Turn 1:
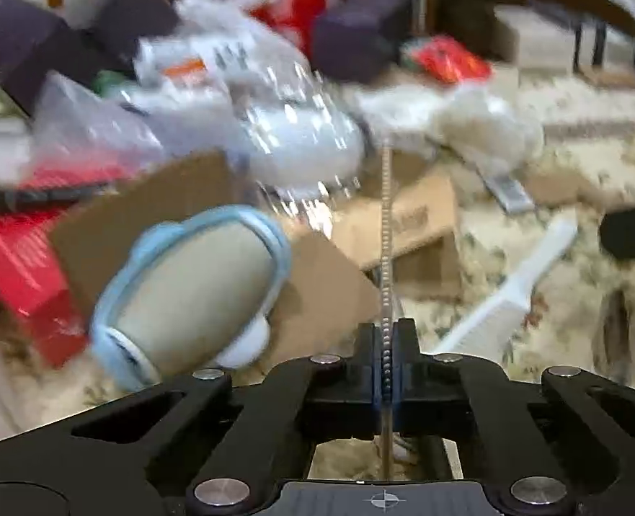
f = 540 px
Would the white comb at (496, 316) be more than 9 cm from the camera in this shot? yep
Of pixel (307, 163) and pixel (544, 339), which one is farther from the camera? pixel (307, 163)
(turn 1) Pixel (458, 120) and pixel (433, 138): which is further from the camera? pixel (433, 138)
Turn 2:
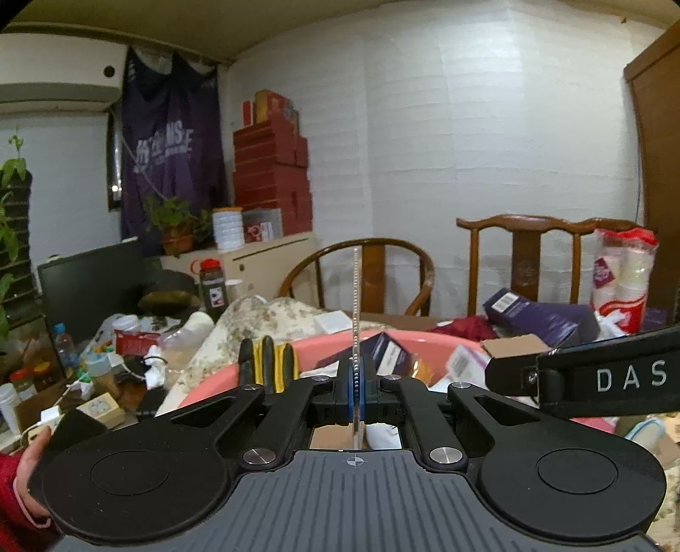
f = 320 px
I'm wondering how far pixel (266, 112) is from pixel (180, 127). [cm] around 51.6 cm
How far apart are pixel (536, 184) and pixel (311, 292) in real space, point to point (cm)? around 116.4 cm
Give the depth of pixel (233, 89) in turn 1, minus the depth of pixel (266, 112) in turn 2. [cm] -95.0 cm
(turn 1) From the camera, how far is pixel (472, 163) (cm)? around 31.0 cm
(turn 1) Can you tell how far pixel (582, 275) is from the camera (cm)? around 23.8 cm
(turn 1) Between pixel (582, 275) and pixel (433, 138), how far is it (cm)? around 12.8 cm
